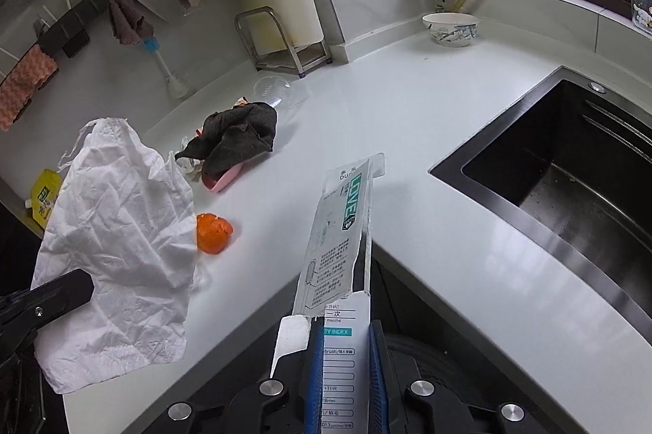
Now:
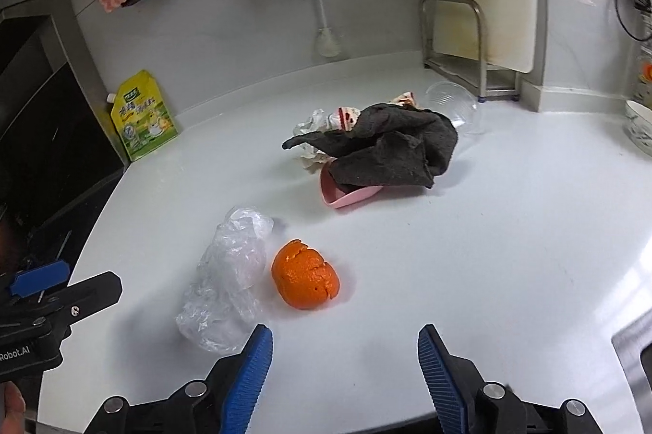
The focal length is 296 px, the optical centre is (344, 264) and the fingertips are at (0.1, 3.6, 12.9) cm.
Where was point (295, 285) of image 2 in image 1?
[205, 235]
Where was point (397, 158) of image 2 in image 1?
[239, 142]
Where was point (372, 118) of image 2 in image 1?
[212, 122]
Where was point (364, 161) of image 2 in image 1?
[220, 154]
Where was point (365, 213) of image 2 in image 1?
[237, 185]
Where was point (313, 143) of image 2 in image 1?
[185, 155]
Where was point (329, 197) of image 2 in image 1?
[210, 186]
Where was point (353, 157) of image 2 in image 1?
[213, 154]
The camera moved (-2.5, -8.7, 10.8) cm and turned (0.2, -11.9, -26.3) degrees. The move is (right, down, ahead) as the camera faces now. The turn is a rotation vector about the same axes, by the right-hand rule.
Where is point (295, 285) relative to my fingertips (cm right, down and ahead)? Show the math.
In image 1: (205, 235)
Lens distortion: too large to triangulate
Estimated depth ≈ 18.9 cm
Right of the camera = (x − centre x) × depth ÷ focal length = (295 − 344) × 18.9 ÷ 296 = -3.1 cm
Down from the camera = (y − centre y) × depth ÷ focal length = (285 − 264) × 18.9 ÷ 296 = 1.3 cm
Offset = (right, down, depth) − fingertips = (-3.1, 1.3, 18.9) − (0.1, 3.6, 12.9) = (-3.2, -2.3, 6.0) cm
Would closing now pinch that exact spot? no
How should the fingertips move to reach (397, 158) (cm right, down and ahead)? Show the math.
In image 1: (239, 142)
Lens distortion: too large to triangulate
Estimated depth ≈ 22.6 cm
Right of the camera ≈ 4.3 cm
Down from the camera ≈ -8.5 cm
Offset = (right, down, depth) − fingertips = (4.3, -8.5, 22.6) − (0.1, 3.6, 12.9) = (4.2, -12.1, 9.7) cm
Would closing now pinch that exact spot? no
